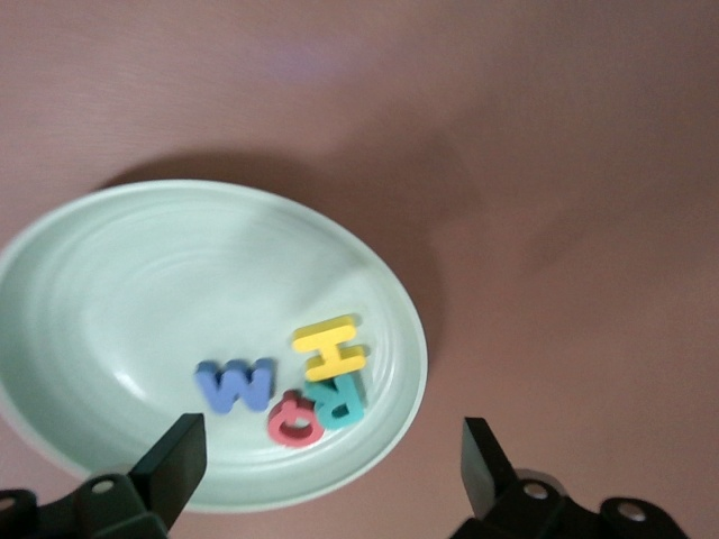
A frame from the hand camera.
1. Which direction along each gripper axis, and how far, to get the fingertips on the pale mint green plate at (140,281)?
Left by 3.7 inches / up by 2.2 inches / forward by 1.6 inches
